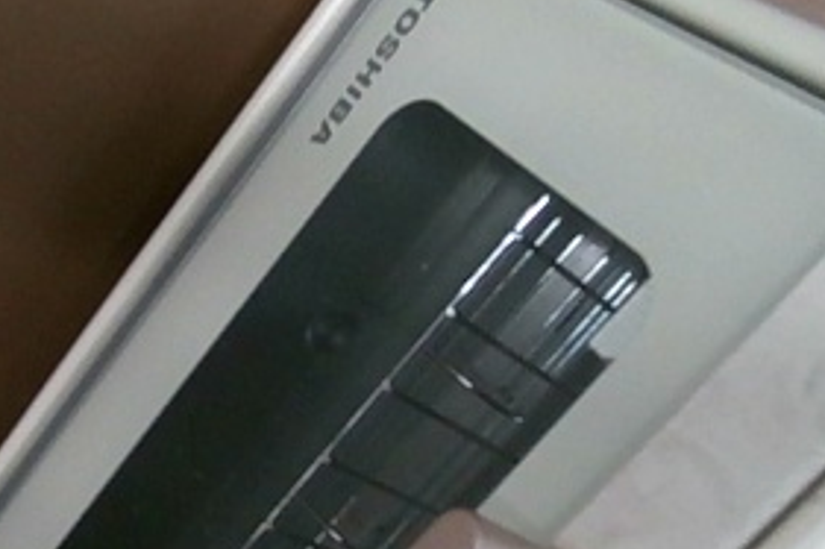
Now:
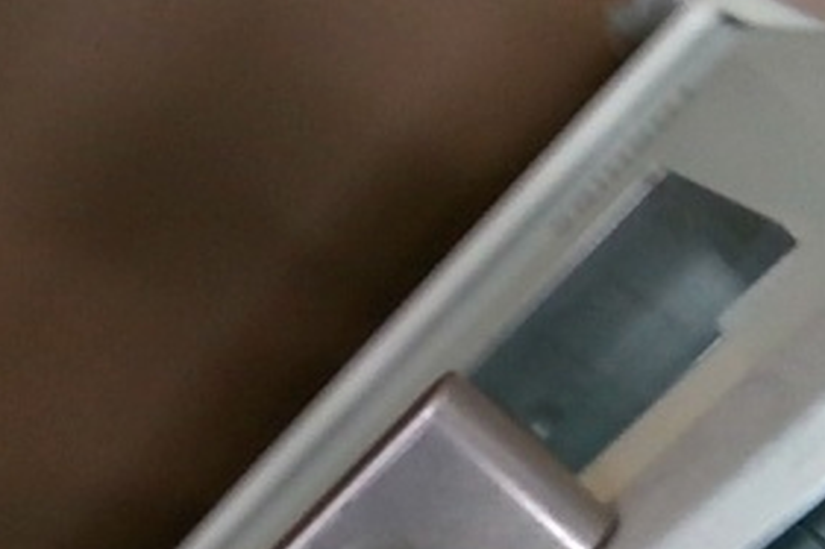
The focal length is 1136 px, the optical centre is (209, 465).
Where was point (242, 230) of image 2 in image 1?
[2, 147]
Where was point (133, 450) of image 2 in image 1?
out of view
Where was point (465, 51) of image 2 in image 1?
out of view
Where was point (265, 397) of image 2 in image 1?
[57, 319]
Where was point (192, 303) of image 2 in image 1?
out of view
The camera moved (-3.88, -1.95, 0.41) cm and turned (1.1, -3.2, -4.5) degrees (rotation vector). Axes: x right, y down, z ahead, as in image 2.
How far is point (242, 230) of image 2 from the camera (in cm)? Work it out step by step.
Same point in image 1: (2, 147)
Lens distortion: small
Without the rotation = (2, 147) rotated by (-1.1, 3.2, 4.5) degrees = (92, 160)
Parallax in x = 92 - 242 = -150 px
Pixels from centre = 92 - 209 = -117 px
Depth = (focal length * move right - pixels from centre * move ahead) / parallax = (1136 * (-3.88) - (-117) * 0.41) / (-150) = (-4407.68 - (-47.97)) / (-150) = -4359.71 / (-150) = 29.1 cm
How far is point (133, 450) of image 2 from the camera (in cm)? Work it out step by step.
Same point in image 1: out of view, so can't triangulate
Estimated depth: about 32.6 cm
